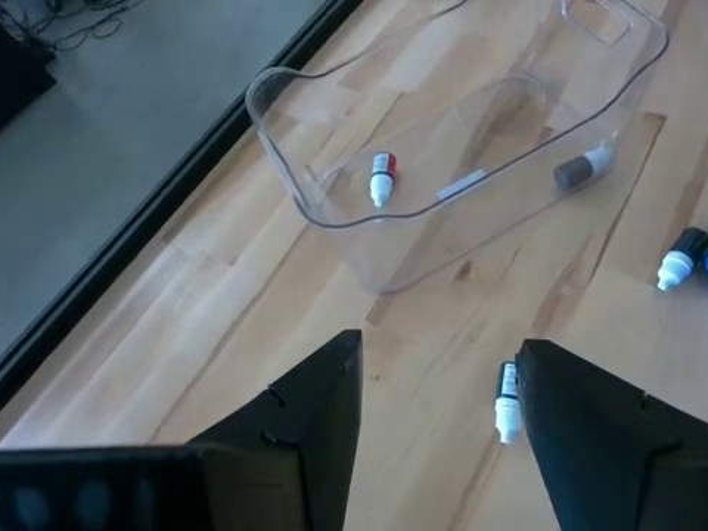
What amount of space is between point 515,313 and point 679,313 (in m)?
0.105

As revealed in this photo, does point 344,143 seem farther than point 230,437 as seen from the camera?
Yes

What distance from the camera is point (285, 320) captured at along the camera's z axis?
374 mm

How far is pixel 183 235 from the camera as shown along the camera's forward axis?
45.2 centimetres

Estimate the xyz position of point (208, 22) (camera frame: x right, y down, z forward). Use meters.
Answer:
(-0.698, -1.178, 2.397)

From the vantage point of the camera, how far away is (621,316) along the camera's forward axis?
0.301 meters

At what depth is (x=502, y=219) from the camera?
1.192 ft

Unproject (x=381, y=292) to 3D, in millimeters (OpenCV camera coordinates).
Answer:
(22, 21, 362)

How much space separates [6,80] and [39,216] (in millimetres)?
737

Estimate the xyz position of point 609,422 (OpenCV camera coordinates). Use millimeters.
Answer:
(37, 23, 66)

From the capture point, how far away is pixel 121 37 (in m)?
2.537

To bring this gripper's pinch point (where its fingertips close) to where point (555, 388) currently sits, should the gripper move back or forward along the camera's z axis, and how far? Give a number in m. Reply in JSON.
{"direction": "back", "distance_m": 0.025}

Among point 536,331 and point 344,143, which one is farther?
point 344,143

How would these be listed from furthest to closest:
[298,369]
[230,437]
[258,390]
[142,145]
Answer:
[142,145] → [258,390] → [298,369] → [230,437]

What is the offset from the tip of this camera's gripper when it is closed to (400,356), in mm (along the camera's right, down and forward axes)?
(12, 43, 225)

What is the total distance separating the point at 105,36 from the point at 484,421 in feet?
9.697

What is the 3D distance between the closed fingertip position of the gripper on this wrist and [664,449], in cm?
5.5

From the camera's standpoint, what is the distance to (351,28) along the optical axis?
0.540m

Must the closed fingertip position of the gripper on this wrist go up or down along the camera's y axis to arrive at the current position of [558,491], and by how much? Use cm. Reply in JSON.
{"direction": "down", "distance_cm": 2.1}

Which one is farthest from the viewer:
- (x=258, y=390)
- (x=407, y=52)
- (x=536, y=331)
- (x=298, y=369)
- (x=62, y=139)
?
(x=62, y=139)

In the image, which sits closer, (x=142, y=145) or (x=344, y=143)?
(x=344, y=143)

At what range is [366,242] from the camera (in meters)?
0.389

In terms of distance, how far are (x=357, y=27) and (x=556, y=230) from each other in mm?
343

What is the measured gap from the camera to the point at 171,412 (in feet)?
1.191

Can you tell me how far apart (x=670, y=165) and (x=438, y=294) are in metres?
0.206

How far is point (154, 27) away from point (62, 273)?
142.0 centimetres

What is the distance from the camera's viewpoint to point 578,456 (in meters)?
0.075
